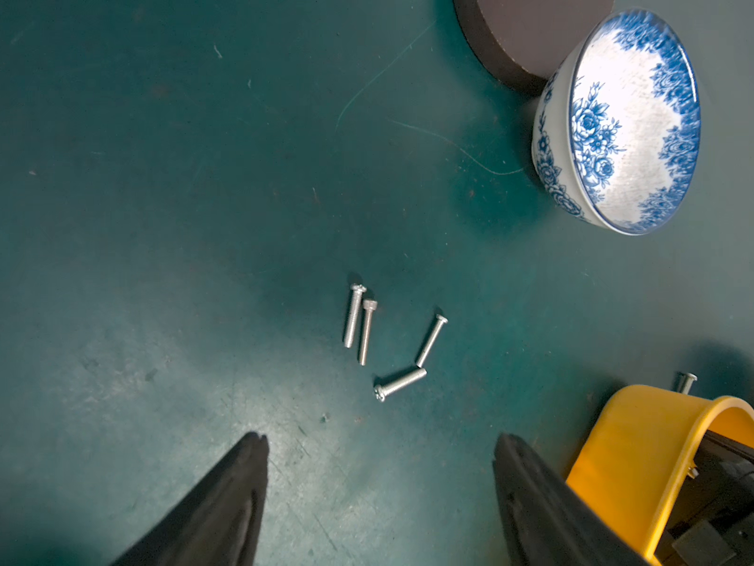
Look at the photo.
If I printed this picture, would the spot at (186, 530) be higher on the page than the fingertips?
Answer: No.
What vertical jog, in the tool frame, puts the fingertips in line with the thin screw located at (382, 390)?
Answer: You'd move 49mm down.
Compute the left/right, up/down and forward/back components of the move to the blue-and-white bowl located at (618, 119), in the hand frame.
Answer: About 165mm right, 79mm up and 181mm forward.
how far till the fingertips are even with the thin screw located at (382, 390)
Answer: 71mm ahead.
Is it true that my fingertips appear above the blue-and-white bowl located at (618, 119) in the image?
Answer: No.
